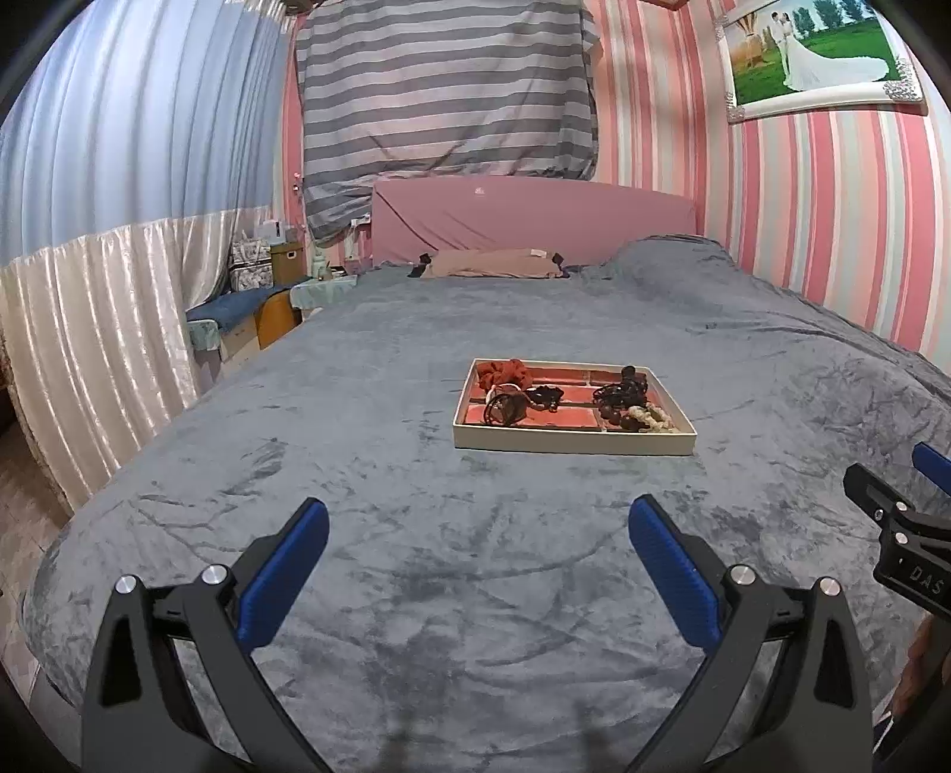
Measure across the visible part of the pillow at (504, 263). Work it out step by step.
True size ≈ 66.5 cm
Edges: (430, 263), (557, 263)
Apparent size = 557 - 430 = 127 px
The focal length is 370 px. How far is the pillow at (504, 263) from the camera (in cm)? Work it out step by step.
Depth = focal length × true size / apparent size = 370 × 66.5 / 127 = 193.7 cm
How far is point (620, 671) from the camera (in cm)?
19.6
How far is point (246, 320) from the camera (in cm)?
166.7
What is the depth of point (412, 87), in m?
1.539
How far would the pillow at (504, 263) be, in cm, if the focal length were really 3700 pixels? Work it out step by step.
Depth = focal length × true size / apparent size = 3700 × 66.5 / 127 = 1937.4 cm
